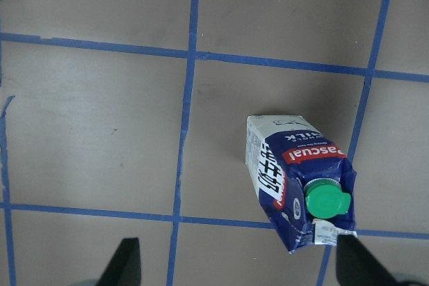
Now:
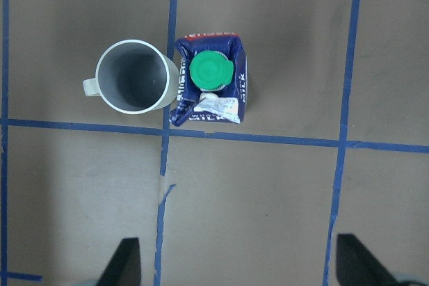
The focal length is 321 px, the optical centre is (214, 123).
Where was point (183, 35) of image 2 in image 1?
out of view
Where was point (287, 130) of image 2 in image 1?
[132, 38]
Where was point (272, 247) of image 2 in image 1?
[123, 162]
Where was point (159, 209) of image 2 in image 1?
[0, 123]
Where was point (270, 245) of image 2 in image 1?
[121, 160]
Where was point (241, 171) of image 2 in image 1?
[85, 82]
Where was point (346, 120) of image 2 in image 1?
[195, 28]
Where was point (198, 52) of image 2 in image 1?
out of view
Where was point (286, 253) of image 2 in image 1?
[137, 168]
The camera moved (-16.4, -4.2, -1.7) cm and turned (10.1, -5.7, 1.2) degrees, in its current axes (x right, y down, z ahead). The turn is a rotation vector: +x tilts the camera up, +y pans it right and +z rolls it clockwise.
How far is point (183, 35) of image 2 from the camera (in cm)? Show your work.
Same point in image 1: out of view, so can't triangulate
Depth by eye ≈ 44.3 cm
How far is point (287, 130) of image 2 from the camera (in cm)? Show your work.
Same point in image 1: (132, 38)
Lens distortion: small
Without the rotation = (132, 38) rotated by (-10.1, 5.7, -1.2) degrees = (166, 99)
Shift in x = 166 - 287 = -121 px
Pixels from centre = 166 - 214 = -48 px
Depth = (focal length * move right - pixels from centre * move ahead) / shift = (321 * (-16.4) - (-48) * (-1.7)) / (-121) = (-5264.4 - 81.6) / (-121) = -5346 / (-121) = 44.2 cm
